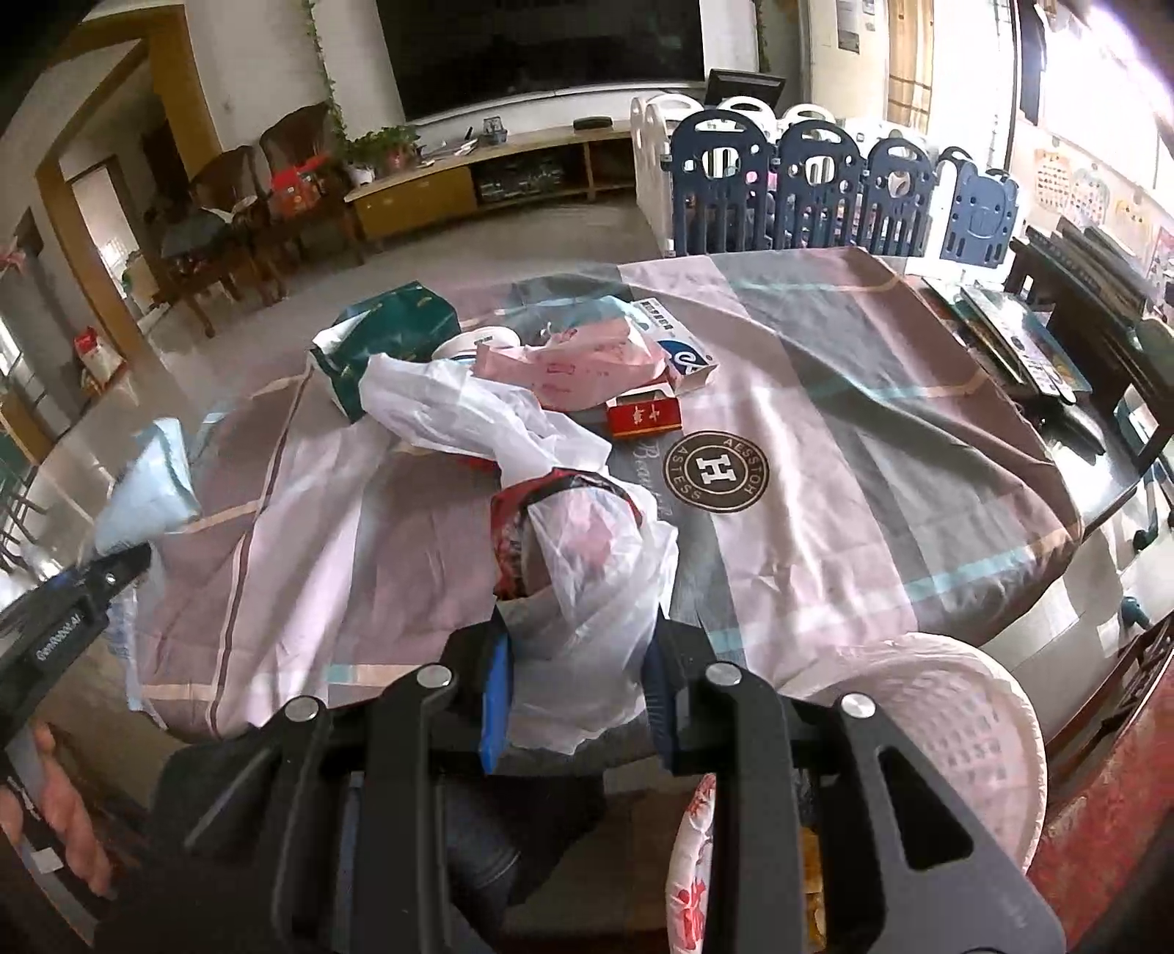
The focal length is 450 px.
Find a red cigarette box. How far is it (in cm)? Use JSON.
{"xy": [646, 420], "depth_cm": 35.6}
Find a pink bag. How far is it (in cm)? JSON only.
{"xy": [579, 366], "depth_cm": 31.8}
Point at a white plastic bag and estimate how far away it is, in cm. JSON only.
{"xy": [587, 573], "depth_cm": 10.1}
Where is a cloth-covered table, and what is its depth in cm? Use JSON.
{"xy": [843, 410], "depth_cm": 36.1}
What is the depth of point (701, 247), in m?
1.46
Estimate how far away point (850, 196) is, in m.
1.22
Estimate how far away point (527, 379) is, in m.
0.32
